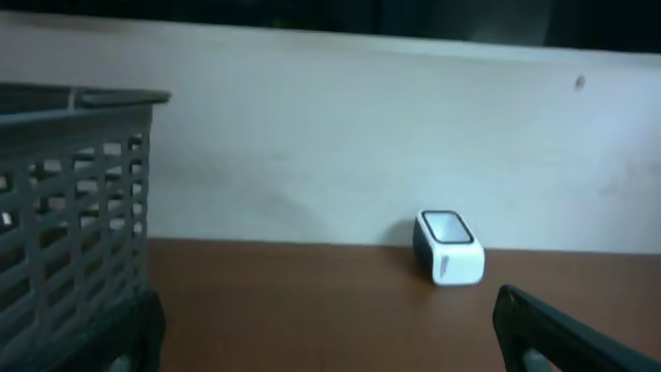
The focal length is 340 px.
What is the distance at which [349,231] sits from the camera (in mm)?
665

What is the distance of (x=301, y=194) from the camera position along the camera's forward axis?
0.642 metres

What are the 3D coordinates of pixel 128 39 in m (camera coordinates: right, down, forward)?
(-0.342, -0.248, 0.560)

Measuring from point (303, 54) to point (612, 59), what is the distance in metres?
0.562

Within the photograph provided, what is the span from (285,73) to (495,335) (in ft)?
1.675

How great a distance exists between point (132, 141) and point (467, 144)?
1.798ft

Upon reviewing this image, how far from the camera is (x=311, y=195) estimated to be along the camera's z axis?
644 millimetres

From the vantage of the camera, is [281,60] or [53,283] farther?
[281,60]

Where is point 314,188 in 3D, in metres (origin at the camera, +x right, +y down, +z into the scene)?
(-0.033, 0.004, 0.640)

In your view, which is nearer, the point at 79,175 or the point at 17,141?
the point at 17,141

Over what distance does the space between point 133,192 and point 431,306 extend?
1.340ft

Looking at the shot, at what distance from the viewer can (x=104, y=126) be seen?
25.2cm

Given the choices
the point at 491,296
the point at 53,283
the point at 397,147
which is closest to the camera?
the point at 53,283

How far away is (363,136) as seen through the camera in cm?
61.9

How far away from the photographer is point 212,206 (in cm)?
63.9

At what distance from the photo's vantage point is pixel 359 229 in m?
0.666

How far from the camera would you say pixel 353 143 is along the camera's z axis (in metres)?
0.621

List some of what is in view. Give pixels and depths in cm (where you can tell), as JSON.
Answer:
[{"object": "dark grey mesh basket", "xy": [67, 216]}, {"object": "white barcode scanner", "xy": [448, 248], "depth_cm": 53.6}]
